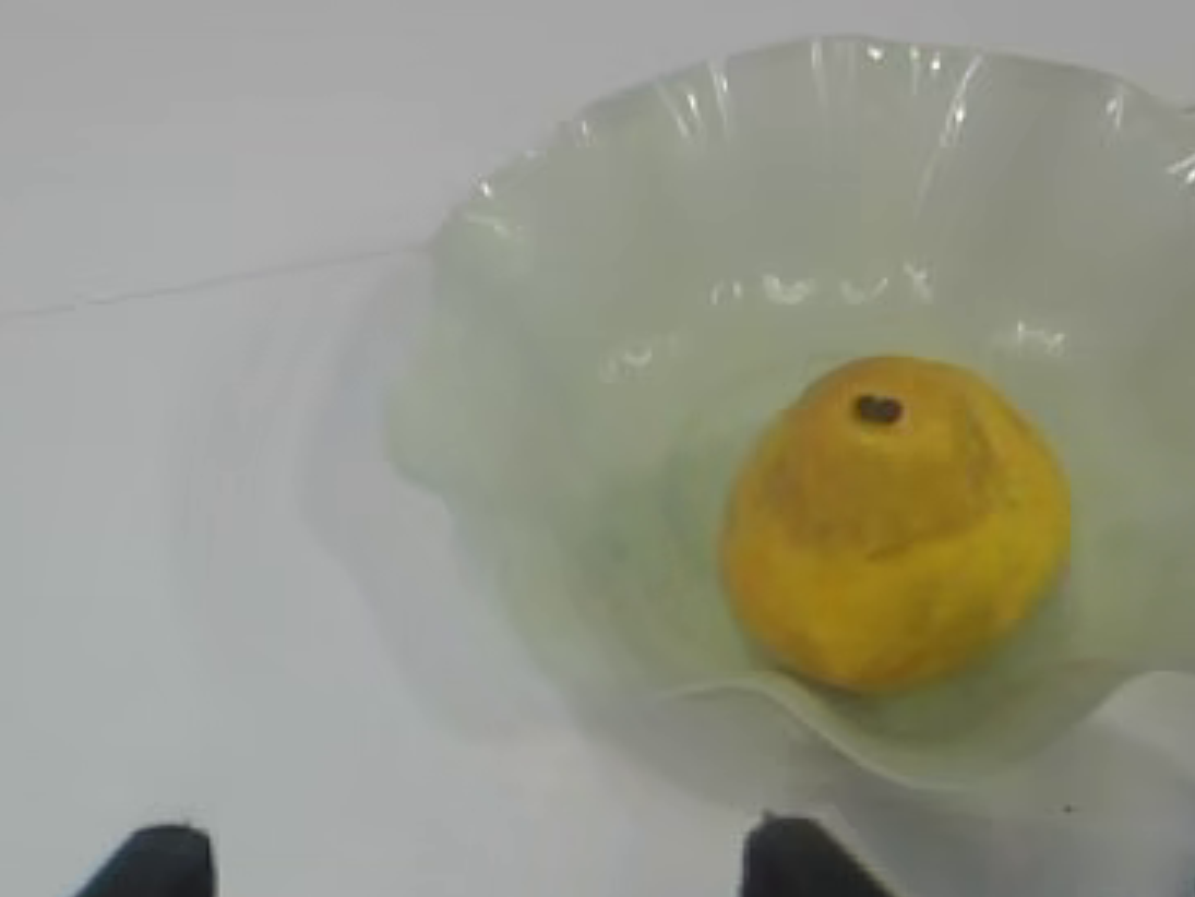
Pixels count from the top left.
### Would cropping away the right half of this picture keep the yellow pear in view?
no

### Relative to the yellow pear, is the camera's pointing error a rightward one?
no

